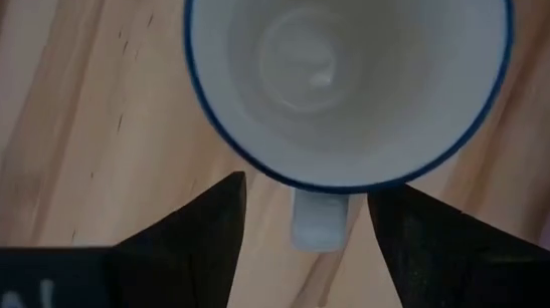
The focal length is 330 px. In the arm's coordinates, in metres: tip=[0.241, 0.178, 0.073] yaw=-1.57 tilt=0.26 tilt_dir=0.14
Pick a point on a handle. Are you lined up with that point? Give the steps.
Handle: pixel (320, 209)
Going straight down, the gripper lands at: (313, 188)
Gap right in the image: about 0.001 m
Gap up in the image: about -0.004 m
Image right, in the arm's axes = (cos(yaw), sin(yaw)) = (cos(-1.57), sin(-1.57)) = (0.001, -1.000)
Image up, in the arm's axes = (-sin(yaw), cos(yaw)) = (1.000, 0.001)
Move = gap right * image right + gap up * image up = 0.001 * (0.001, -1.000) + (-0.004) * (1.000, 0.001) = (-0.004, -0.001) m
New position = tip + move = (0.241, 0.178) + (-0.004, -0.001) = (0.237, 0.177) m
Distance to move = sqrt((-0.004)^2 + (-0.001)^2) = 0.004 m
Lined up (within 0.02 m)? 0.004 < 0.02, so yes
